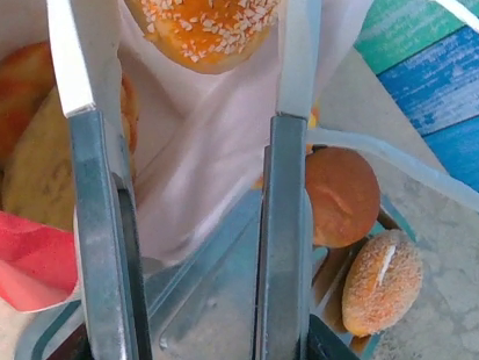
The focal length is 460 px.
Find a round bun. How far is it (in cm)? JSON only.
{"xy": [384, 279], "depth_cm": 40.8}
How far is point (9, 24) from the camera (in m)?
0.259
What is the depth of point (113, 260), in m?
0.081
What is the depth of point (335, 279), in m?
0.442
